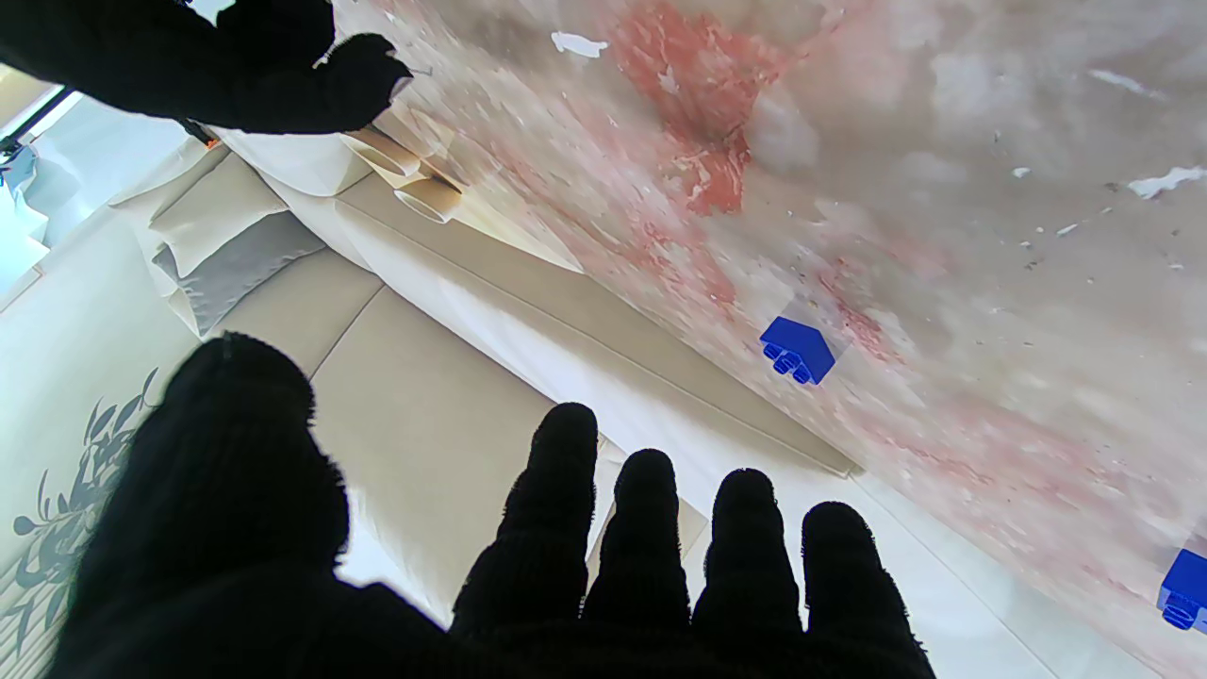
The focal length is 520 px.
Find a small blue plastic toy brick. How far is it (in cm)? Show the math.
Pixel: (798, 352)
Endpoints: (769, 327), (825, 374)
Size in pixels = √((825 - 769)² + (374 - 327)²) = 73 px
Real size ≈ 4.2 cm
Depth = focal length × real size / size in pixels = 520 × 4.2 / 73 = 29.9 cm
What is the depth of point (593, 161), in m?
0.312
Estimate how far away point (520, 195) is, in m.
0.489
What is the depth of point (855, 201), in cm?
18.3
